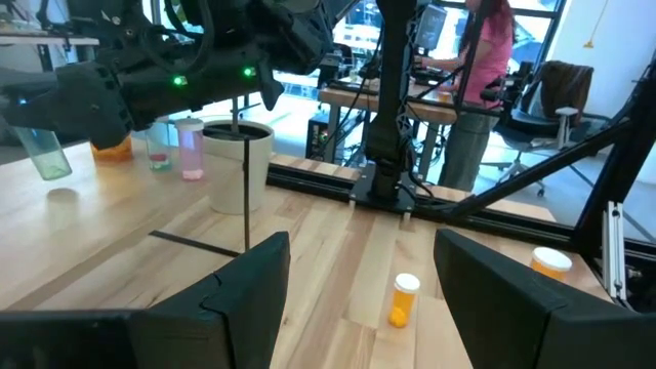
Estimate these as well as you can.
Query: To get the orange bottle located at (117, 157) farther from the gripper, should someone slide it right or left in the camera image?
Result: Left
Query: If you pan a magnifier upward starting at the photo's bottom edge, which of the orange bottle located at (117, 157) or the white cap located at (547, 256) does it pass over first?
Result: The white cap
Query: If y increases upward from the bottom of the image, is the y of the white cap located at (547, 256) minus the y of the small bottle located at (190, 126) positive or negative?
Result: Negative
